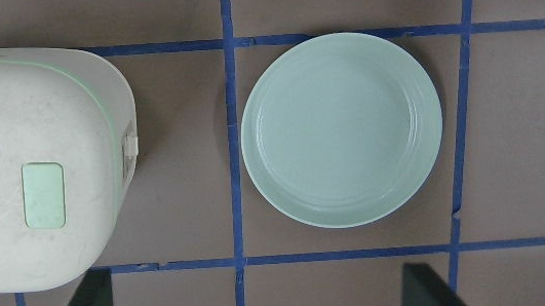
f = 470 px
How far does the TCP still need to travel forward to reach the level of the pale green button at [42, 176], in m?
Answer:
About 0.148 meters along the axis.
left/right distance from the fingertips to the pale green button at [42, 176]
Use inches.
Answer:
Looks like 5.0 inches to the left.
